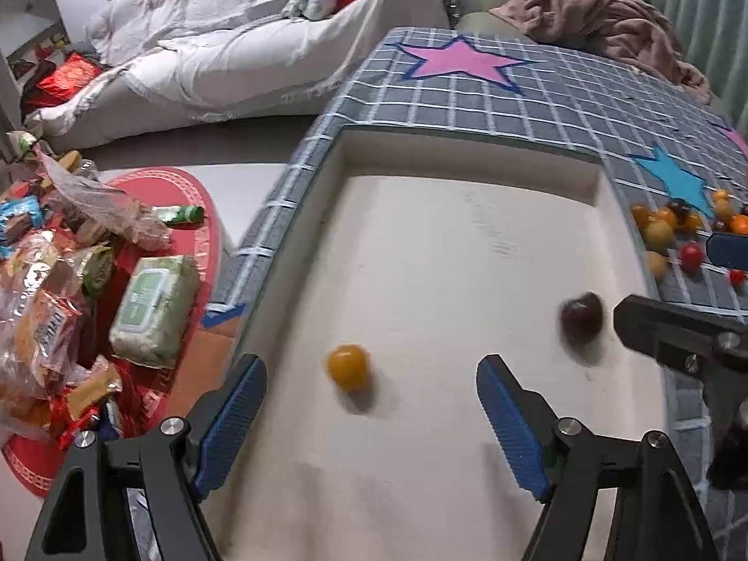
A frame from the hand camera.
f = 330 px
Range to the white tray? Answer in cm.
20.0 cm
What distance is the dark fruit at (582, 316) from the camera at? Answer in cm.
14.6 cm
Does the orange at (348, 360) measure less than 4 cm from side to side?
yes
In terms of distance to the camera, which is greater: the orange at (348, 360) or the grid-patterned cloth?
the grid-patterned cloth
